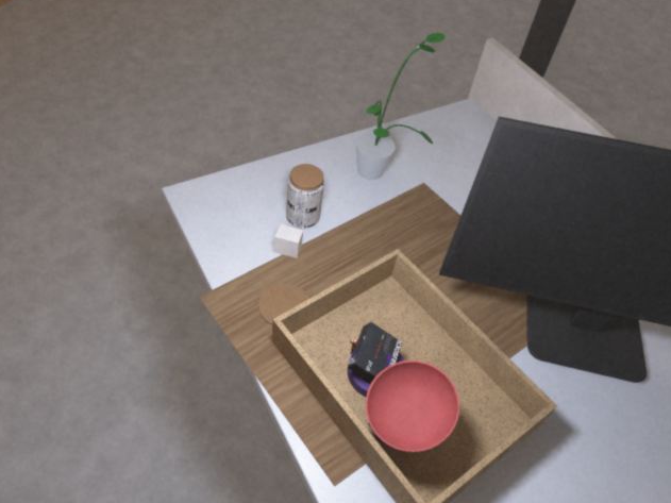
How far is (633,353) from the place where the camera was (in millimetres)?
1221

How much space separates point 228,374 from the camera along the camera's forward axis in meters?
1.93

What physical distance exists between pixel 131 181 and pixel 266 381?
5.102 feet

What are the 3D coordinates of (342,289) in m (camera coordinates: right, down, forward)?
(0.014, 0.073, 1.181)

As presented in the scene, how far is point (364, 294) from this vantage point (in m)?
1.25

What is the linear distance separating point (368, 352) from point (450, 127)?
778 mm

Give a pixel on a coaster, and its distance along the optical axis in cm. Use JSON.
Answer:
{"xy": [280, 300], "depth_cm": 121.6}

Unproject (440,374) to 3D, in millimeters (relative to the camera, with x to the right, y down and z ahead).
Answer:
(172, 202, 1034)

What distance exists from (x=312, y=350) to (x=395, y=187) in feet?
1.59

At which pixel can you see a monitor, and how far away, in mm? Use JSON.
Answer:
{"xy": [596, 241], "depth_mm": 1050}

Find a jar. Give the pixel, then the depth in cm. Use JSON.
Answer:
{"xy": [304, 196], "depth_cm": 126.4}

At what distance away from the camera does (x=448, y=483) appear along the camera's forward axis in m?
1.03

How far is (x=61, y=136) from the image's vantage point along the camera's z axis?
252.8 centimetres

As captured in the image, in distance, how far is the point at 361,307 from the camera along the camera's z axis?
122.7 centimetres

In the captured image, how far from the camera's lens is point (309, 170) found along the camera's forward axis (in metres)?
1.28

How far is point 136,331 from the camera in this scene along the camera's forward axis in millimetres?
1990

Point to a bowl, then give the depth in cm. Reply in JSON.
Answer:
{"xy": [413, 405], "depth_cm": 105.0}

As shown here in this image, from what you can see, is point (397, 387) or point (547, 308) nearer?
point (397, 387)

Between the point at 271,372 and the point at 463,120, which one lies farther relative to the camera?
the point at 463,120

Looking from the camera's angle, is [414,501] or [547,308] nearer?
[414,501]

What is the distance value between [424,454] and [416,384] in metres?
0.12
